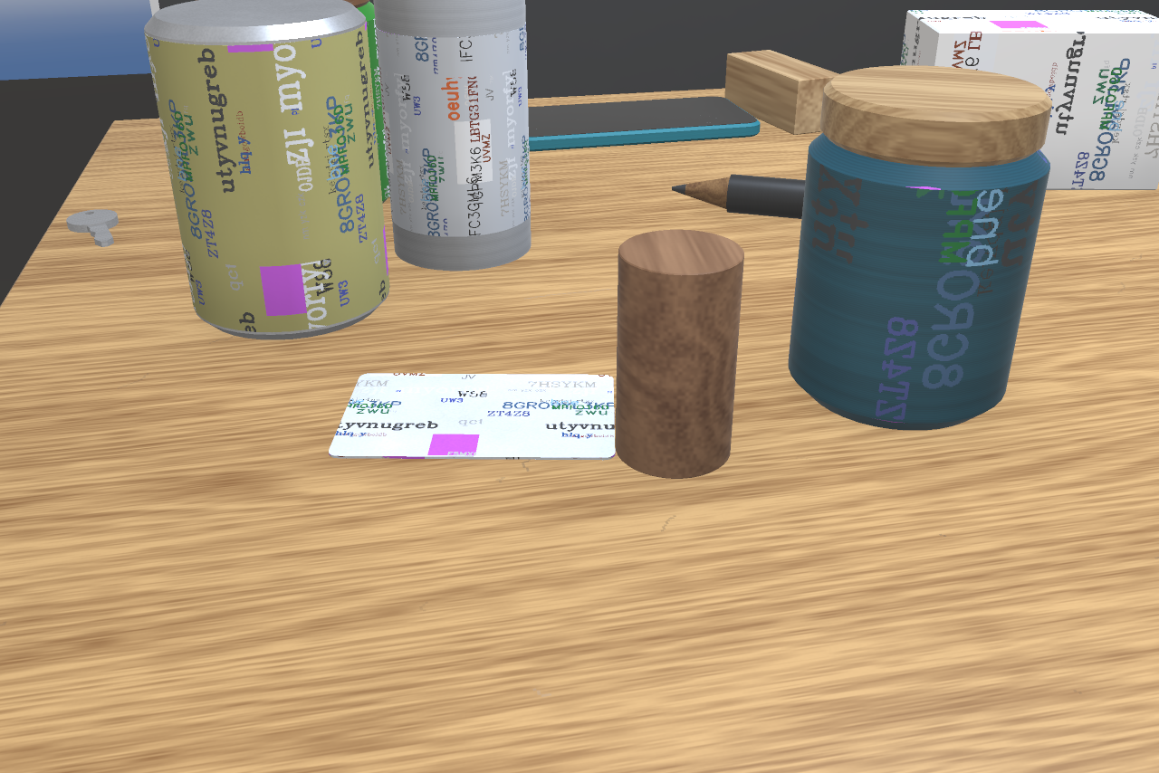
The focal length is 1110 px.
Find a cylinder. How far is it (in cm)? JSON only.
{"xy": [676, 351], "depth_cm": 30.2}
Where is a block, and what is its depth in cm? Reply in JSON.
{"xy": [777, 89], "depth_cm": 65.6}
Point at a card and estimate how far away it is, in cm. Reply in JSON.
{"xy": [478, 417], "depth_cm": 35.1}
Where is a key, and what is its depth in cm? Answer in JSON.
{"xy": [94, 224], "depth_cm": 50.5}
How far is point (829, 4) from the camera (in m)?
1.116
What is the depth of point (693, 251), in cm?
30.6
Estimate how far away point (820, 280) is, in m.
0.336
